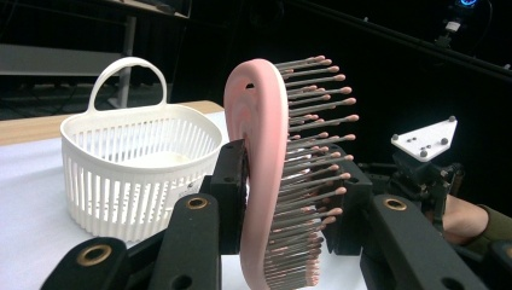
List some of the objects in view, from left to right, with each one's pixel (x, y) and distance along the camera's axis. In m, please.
- white plastic basket: [126, 172], 0.212 m
- white marker plate: [424, 144], 0.291 m

